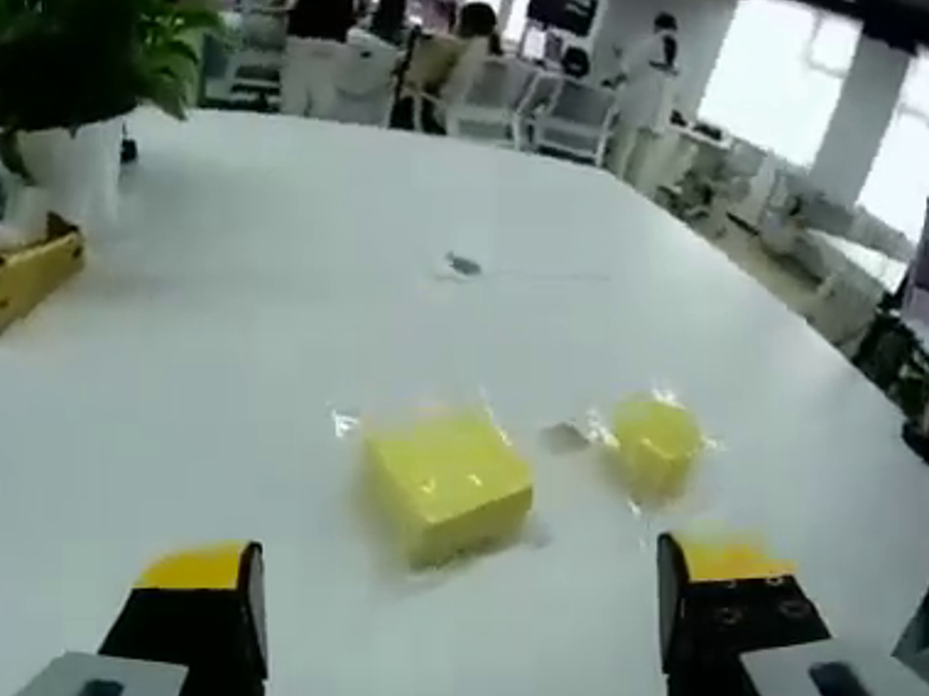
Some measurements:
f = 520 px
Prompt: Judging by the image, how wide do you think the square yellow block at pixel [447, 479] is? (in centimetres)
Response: 10.2 cm

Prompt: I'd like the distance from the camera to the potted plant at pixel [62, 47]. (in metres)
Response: 0.302 m

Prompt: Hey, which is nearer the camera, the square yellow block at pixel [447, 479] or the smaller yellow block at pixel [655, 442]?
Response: the square yellow block

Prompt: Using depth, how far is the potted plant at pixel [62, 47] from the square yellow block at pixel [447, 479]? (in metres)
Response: 0.462 m

